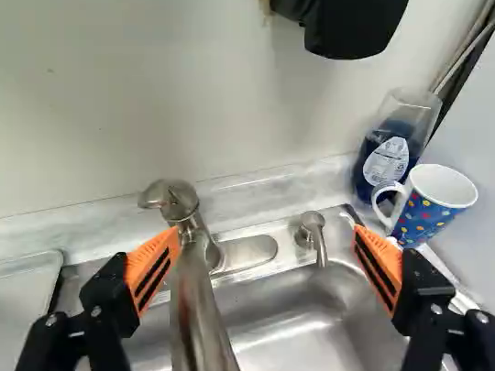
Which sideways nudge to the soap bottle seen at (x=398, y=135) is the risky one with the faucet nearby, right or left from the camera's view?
Left
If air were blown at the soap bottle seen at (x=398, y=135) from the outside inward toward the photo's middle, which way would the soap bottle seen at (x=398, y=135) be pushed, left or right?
Left
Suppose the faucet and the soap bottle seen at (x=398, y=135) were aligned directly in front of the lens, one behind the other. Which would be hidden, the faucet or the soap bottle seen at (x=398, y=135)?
The soap bottle
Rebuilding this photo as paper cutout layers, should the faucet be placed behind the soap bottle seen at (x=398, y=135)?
No
